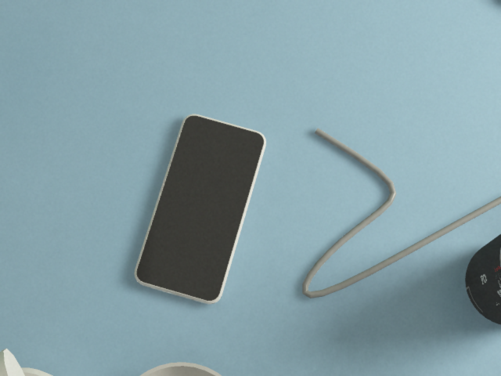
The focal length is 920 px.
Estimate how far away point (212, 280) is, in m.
0.779
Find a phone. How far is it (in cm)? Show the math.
Location: (200, 209)
Edges: (174, 294), (225, 122)
Apparent size = sqrt((225 - 174)^2 + (294 - 122)^2) = 179 px
Real size: about 15.9 cm
Distance from the camera = focal length * real size / apparent size = 920 * 15.9 / 179 = 81.7 cm
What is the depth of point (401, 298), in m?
0.789
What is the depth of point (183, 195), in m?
0.798
